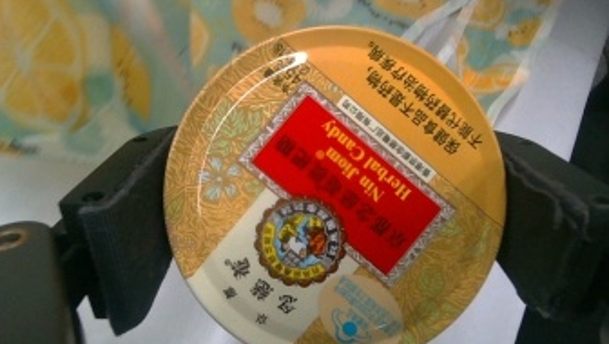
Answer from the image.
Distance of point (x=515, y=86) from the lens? Approx. 24.6 centimetres.
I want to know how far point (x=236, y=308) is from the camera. Approx. 7.9 centimetres.
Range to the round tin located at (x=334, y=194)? Approx. 8.0 centimetres.
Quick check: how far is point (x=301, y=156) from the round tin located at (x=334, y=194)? Approx. 1.0 centimetres.
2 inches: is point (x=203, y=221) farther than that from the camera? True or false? True.
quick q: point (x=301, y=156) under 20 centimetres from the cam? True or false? True.
